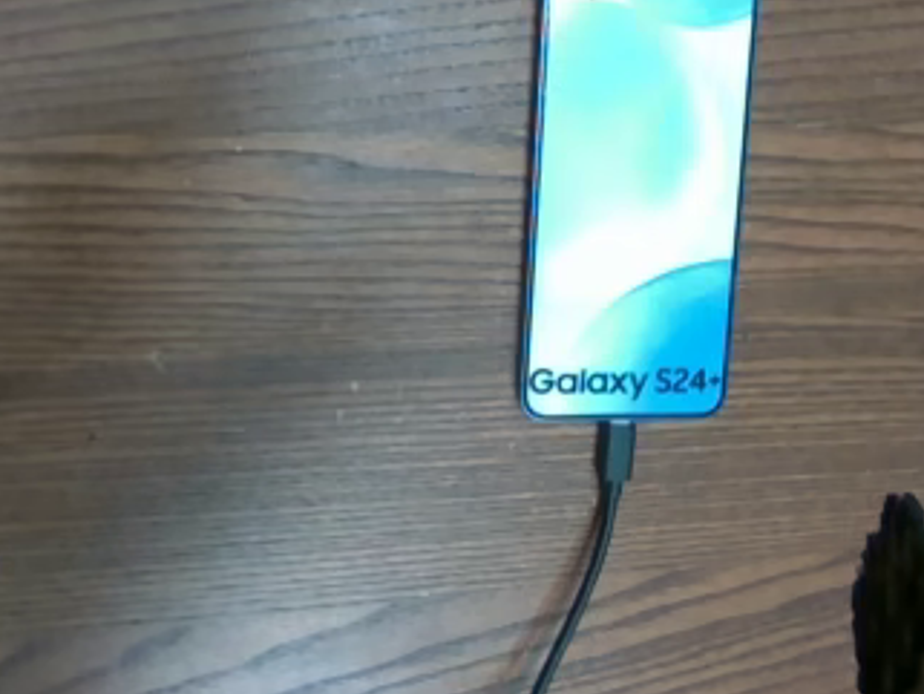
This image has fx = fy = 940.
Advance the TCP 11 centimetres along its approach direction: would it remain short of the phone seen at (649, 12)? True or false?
true
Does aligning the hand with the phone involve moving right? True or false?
true
